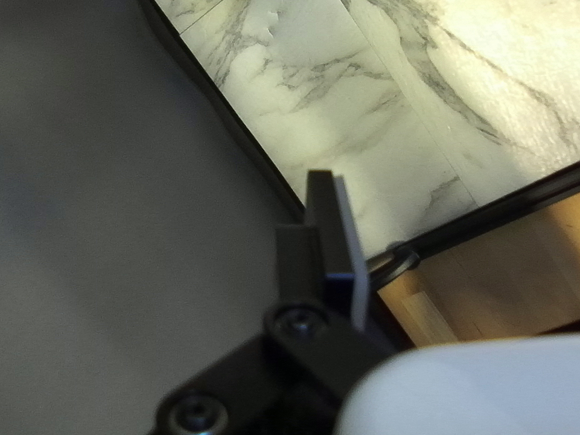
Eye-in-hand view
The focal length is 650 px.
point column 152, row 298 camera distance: 50 cm
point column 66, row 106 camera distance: 53 cm
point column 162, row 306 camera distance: 51 cm
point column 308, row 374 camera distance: 10 cm
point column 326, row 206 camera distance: 13 cm
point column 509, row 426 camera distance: 7 cm
